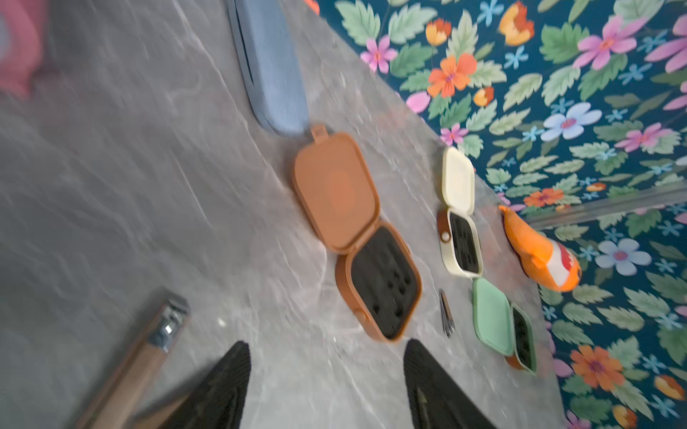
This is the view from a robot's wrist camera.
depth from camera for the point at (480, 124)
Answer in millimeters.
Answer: 496 millimeters
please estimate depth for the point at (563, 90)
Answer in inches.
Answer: 16.5 inches
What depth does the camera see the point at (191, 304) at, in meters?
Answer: 0.169 meters
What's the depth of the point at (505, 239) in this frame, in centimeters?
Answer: 60.1 centimeters
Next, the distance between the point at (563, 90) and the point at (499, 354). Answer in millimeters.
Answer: 454 millimeters
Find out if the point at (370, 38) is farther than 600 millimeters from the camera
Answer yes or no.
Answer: No
